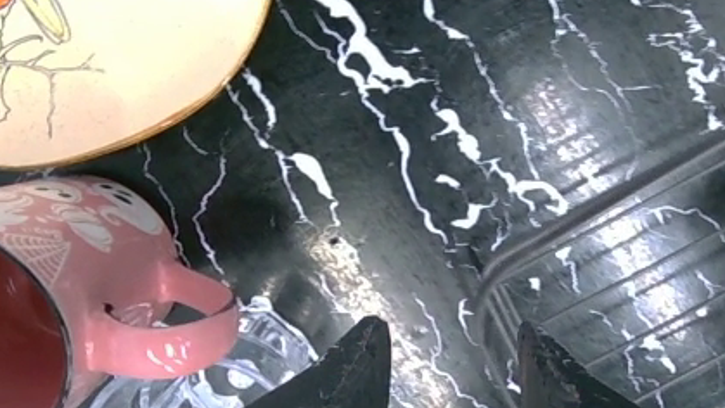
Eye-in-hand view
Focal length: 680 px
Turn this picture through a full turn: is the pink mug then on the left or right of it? left
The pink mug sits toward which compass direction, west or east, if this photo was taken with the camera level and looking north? west
